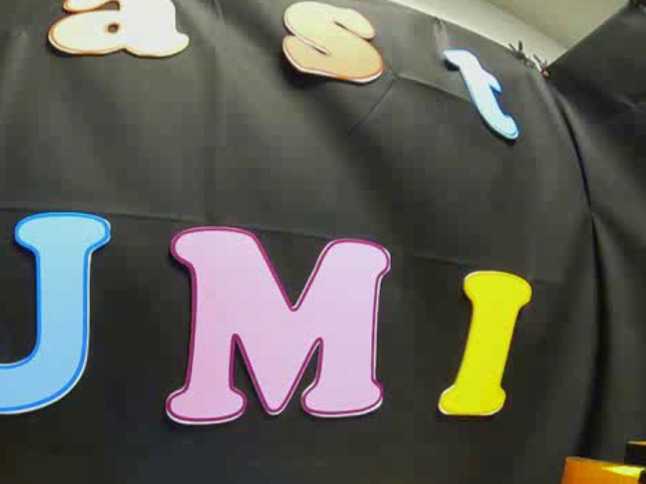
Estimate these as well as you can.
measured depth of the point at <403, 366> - 711mm.
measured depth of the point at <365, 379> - 672mm.
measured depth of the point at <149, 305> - 559mm.
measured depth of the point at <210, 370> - 570mm.
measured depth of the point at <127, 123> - 610mm.
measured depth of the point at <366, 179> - 752mm.
